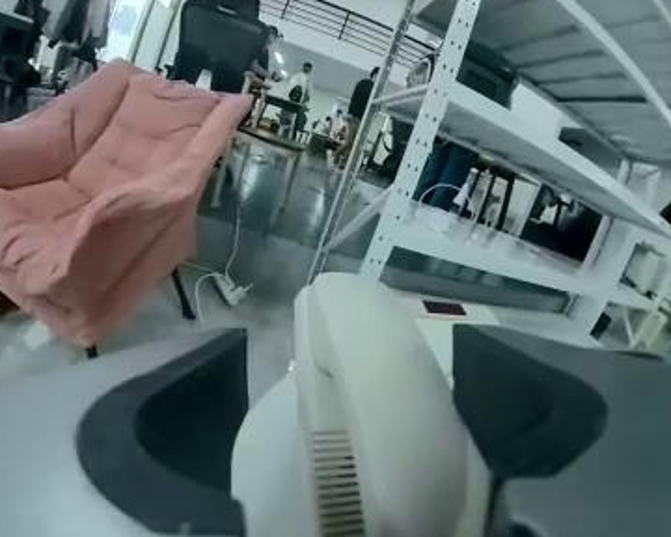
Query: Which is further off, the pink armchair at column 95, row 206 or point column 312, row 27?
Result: Point column 312, row 27.
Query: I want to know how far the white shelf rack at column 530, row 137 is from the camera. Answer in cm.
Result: Approximately 58.0 cm.
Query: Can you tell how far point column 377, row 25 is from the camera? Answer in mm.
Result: Approximately 4881 mm.
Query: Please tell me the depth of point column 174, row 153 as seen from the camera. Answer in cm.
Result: Approximately 78.3 cm.
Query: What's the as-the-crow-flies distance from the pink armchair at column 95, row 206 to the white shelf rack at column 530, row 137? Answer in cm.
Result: Approximately 98.0 cm.
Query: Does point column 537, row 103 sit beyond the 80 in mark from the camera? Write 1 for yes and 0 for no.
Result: 1
